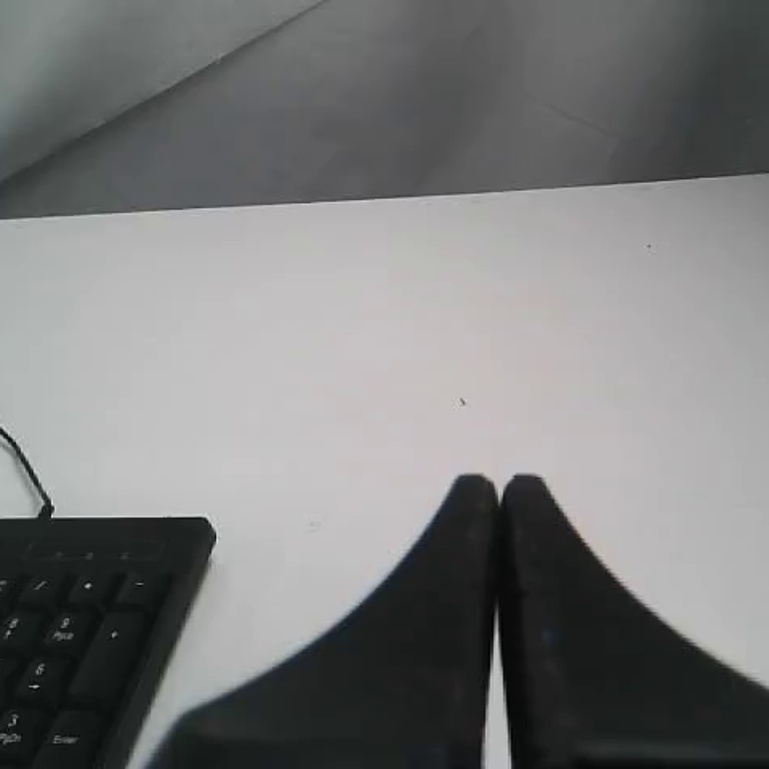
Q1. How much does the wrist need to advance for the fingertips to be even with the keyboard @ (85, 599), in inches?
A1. In the gripper's forward direction, the gap from the tips to the keyboard @ (85, 599) measures 6.1 in.

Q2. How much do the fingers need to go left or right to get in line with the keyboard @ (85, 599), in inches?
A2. In the left-right direction, the keyboard @ (85, 599) is displaced from the claw by 6.1 in left.

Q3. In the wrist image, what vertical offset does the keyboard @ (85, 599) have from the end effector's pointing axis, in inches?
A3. In the wrist view, the vertical jog that puts the tool tip in line with the keyboard @ (85, 599) is 4.8 in down.

